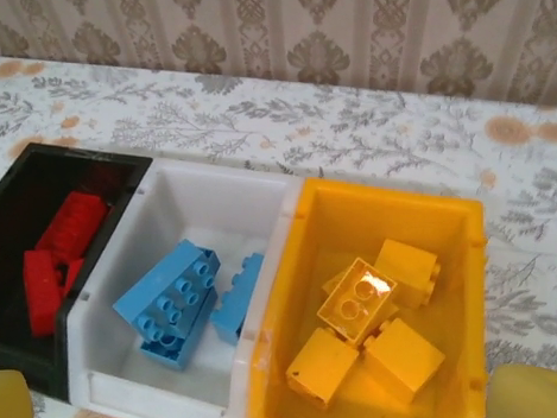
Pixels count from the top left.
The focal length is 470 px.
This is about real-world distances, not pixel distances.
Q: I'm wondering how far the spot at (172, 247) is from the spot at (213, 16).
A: 26.6 cm.
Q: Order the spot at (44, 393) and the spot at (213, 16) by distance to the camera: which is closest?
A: The spot at (44, 393).
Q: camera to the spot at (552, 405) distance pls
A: 7.7 cm.
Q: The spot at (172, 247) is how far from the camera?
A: 38.8 cm.
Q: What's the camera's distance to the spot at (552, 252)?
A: 37.0 cm.
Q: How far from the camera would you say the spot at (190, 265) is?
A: 29.2 cm.
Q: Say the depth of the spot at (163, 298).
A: 28.3 cm.
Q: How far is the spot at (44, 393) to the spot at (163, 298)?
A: 11.1 cm.
